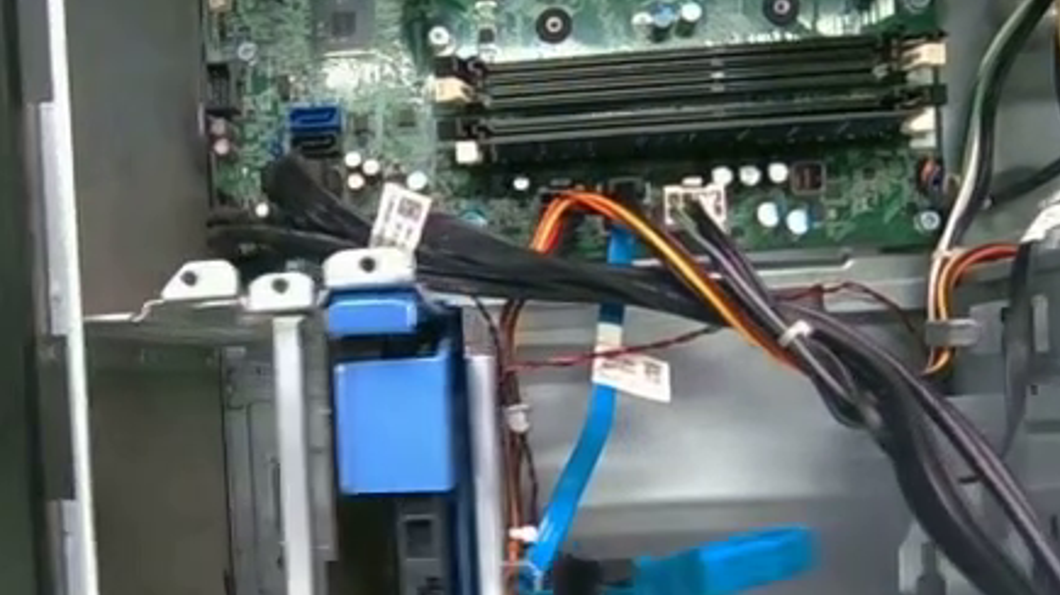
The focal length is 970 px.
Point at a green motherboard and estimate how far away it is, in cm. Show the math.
Position in the image: (588, 13)
Edge pixels: (205, 25), (936, 25)
Size in the image = 936 - 205 = 731 px
Physical size: about 24.5 cm
Depth = focal length * physical size / size in the image = 970 * 24.5 / 731 = 32.5 cm
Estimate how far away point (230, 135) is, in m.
0.331
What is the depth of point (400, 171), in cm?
32.9
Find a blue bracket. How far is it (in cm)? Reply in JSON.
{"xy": [734, 566], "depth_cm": 21.7}
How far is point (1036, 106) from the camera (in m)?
0.319
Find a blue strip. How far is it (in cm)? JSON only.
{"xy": [578, 471], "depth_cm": 27.7}
